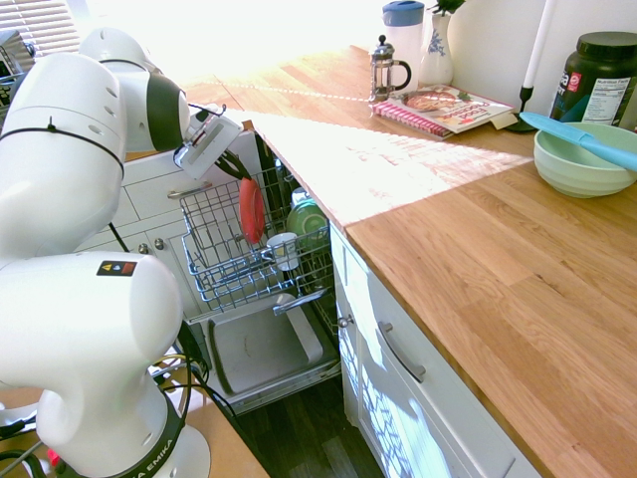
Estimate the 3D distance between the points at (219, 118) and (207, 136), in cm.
6.3
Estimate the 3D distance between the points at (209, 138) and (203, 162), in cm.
6.7
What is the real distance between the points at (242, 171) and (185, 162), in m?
0.15
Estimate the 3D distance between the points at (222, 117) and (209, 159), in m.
0.12
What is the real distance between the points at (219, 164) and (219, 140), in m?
0.07
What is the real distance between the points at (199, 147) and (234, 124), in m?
0.12
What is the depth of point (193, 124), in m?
0.97
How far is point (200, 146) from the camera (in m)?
1.02
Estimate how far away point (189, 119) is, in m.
0.97
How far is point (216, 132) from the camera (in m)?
1.00
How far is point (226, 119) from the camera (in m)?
0.98
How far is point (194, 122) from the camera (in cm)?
97.2
